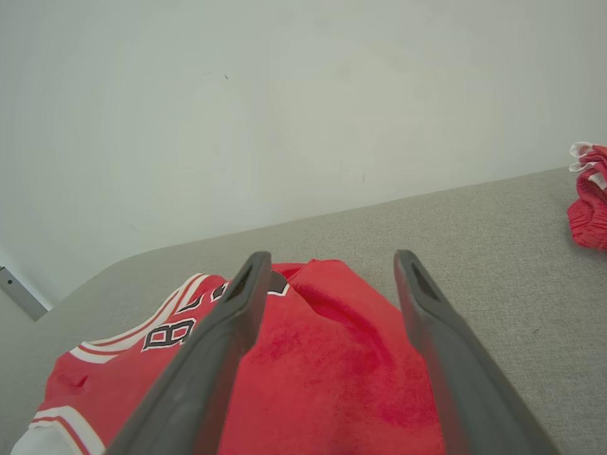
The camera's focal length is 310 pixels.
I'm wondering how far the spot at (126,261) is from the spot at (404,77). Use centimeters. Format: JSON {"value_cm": 59.8}
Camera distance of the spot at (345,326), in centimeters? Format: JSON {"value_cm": 19.5}
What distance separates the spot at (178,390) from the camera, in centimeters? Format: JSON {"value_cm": 6.2}
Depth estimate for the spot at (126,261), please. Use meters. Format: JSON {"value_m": 0.626}
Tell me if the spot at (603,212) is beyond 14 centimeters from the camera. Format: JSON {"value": true}
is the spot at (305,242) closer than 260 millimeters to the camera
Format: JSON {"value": false}
